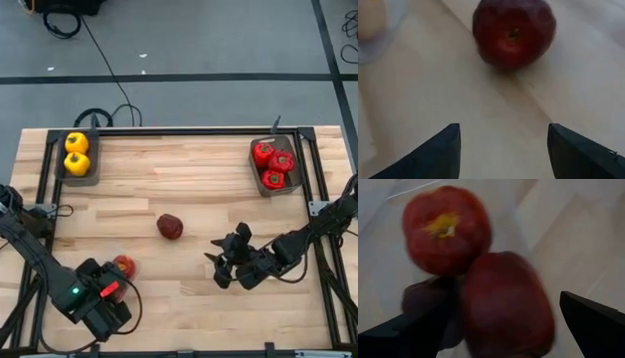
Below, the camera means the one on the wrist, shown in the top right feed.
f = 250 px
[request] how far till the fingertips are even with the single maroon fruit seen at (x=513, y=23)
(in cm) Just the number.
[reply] 10.6
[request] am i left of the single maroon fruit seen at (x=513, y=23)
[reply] yes
